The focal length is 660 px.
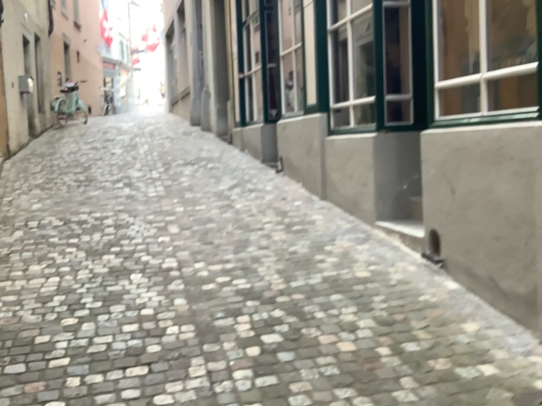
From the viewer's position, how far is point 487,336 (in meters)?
3.30

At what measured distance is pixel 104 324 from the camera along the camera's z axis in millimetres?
3558

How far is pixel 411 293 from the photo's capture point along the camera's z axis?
12.6 ft

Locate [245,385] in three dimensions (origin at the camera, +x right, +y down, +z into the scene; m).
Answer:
(-0.11, 0.78, 2.88)

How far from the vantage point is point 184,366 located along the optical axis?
3.06 meters

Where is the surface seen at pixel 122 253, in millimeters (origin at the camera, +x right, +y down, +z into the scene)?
(-1075, 366, 4827)

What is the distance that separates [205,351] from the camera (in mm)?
3212

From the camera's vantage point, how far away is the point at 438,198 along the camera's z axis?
13.9 feet

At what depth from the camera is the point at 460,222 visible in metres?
3.96

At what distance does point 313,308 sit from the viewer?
12.1ft

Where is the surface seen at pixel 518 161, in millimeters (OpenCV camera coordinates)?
(1249, -209, 3315)

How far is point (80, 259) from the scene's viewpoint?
4659 mm
